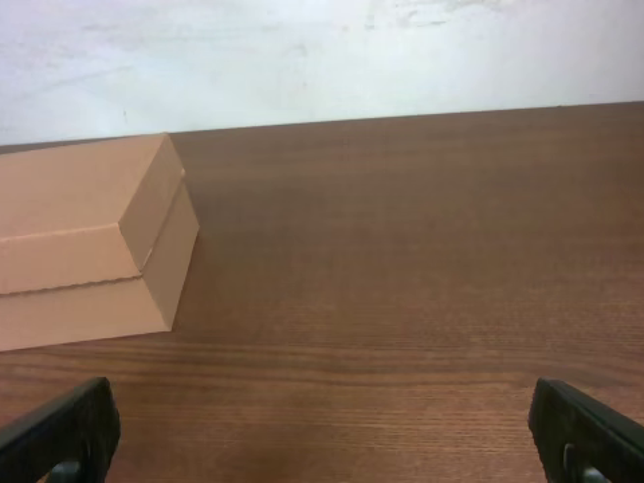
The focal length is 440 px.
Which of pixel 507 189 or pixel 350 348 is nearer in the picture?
pixel 350 348

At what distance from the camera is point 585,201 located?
399 millimetres

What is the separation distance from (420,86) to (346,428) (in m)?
0.460

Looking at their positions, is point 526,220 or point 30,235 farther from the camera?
point 526,220

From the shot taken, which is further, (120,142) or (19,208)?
(120,142)

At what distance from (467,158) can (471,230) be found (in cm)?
13.4

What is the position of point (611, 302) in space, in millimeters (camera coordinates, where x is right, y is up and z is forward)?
(205, -43, 304)

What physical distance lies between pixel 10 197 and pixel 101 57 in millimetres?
352

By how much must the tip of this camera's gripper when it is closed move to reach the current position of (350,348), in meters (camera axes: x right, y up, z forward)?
(0.019, -0.038, 0.203)

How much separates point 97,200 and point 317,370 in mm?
183

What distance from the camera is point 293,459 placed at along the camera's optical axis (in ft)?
0.794

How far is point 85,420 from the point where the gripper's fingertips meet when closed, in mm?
48

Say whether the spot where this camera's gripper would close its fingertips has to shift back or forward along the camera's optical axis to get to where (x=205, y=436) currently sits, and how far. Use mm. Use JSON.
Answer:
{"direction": "forward", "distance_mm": 164}

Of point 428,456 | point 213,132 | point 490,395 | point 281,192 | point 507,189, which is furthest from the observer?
point 213,132

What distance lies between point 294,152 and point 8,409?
0.381 meters

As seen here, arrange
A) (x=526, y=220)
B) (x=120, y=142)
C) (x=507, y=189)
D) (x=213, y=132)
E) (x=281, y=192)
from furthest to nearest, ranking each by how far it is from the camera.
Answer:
1. (x=213, y=132)
2. (x=281, y=192)
3. (x=507, y=189)
4. (x=526, y=220)
5. (x=120, y=142)

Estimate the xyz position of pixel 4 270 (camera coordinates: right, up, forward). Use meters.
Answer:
(-0.200, -0.018, 0.275)

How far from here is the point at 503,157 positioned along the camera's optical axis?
0.480 m

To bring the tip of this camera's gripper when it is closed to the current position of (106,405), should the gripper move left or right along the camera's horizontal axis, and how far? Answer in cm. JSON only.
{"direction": "left", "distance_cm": 4.6}

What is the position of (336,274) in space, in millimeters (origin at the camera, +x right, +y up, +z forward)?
(12, -27, 359)

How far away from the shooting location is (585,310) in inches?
11.84

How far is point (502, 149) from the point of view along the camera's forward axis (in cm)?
49.4

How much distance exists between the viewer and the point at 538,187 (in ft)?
1.401

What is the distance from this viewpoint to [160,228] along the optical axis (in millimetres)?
323

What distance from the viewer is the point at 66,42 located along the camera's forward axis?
1.852ft

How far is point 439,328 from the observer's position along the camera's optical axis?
303 millimetres

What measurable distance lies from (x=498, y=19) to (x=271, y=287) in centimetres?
42.4
